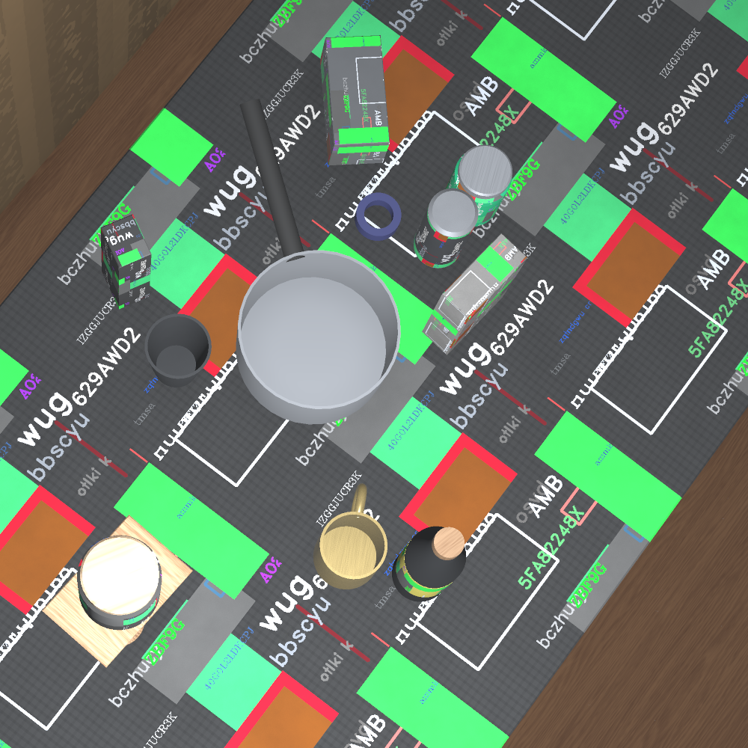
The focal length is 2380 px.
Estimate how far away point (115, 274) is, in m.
2.44
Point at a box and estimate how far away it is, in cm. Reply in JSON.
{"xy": [474, 293], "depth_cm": 242.4}
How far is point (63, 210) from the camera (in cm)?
353.1
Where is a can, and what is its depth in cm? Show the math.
Position in the image: (445, 227)
Opposite edges: (423, 217), (467, 239)
Span in the image = √((467 − 423)² + (239 − 217)²) = 49 px
Real span ≈ 5.2 cm
Depth = focal length × real span / span in the image = 2380 × 5.2 / 49 = 252.6 cm
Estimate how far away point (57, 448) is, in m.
2.52
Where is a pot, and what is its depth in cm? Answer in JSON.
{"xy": [310, 316], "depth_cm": 257.2}
